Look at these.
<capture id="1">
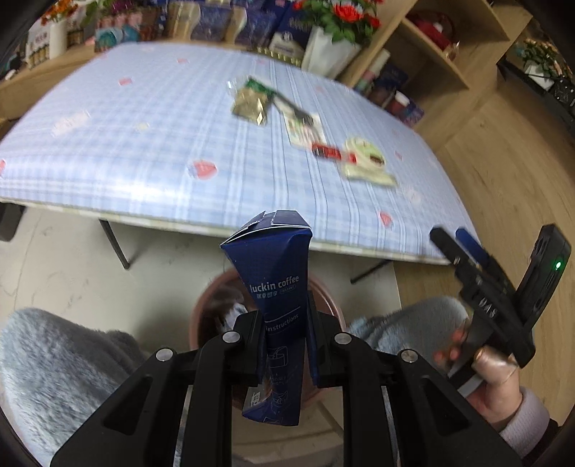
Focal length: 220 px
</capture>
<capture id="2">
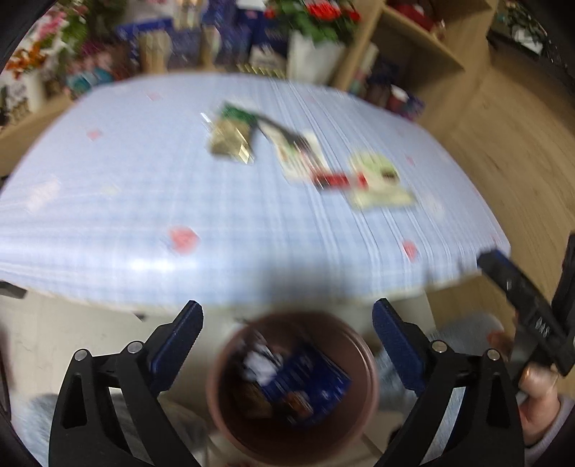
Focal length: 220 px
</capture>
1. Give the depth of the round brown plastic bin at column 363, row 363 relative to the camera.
approx. 12.1 inches
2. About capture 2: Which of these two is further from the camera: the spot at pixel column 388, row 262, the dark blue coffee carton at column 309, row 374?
the dark blue coffee carton at column 309, row 374
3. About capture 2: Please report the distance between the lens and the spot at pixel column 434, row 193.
approx. 14.0 inches
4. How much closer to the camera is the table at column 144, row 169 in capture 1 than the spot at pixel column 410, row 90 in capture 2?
20.9 inches
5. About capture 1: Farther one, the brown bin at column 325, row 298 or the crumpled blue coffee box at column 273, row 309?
the brown bin
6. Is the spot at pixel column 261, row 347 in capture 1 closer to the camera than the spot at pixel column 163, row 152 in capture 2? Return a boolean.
true
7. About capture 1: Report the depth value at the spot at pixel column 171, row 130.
approx. 8.8 inches
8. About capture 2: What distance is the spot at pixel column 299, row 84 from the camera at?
approx. 20.9 inches
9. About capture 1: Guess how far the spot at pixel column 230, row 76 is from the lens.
approx. 13.9 inches
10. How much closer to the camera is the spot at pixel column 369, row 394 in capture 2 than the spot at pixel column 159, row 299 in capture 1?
11.0 inches
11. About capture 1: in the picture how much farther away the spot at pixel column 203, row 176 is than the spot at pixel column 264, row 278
approx. 4.8 inches
